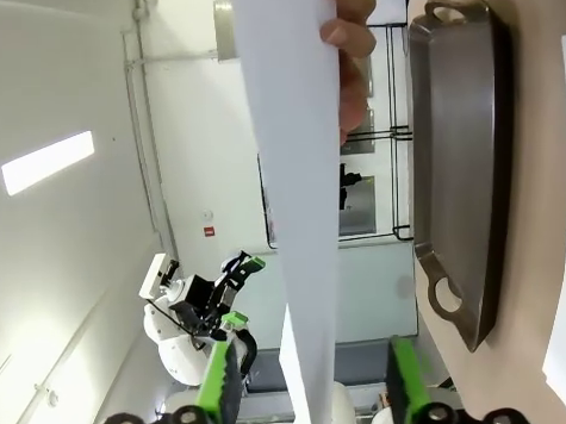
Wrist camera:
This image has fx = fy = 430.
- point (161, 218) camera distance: 175.5in.
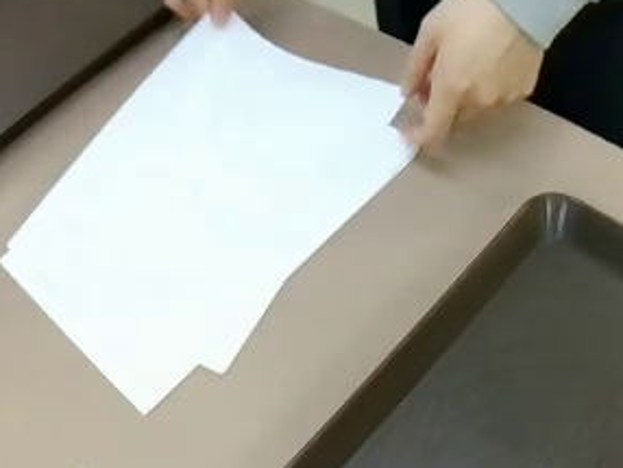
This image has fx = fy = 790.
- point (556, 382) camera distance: 19.2in.
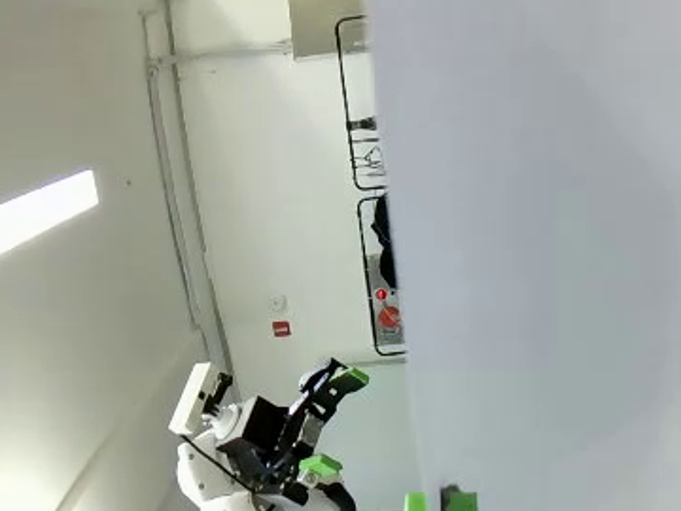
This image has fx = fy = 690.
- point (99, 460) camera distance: 117.0in.
